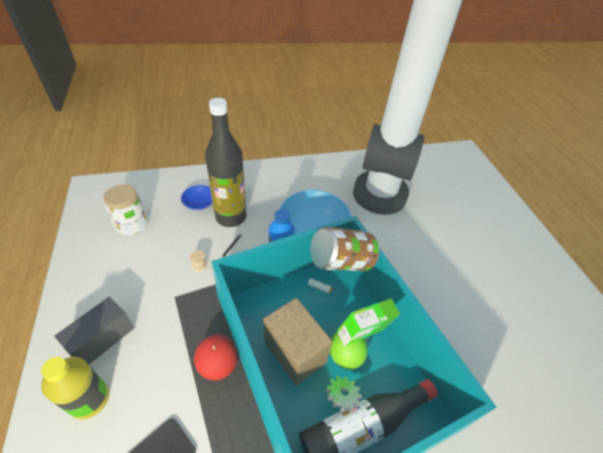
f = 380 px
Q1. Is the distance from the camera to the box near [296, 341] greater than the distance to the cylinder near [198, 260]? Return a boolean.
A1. false

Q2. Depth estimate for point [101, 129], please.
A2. Around 2.194 m.

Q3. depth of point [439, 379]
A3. The depth is 0.637 m.

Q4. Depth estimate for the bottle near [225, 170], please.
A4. The bottle near [225, 170] sits about 0.757 m away.

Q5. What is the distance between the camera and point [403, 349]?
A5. 0.710 m or so.

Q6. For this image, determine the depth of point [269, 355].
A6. Somewhere near 0.687 m.

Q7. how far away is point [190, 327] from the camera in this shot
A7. I'd say 0.715 m.

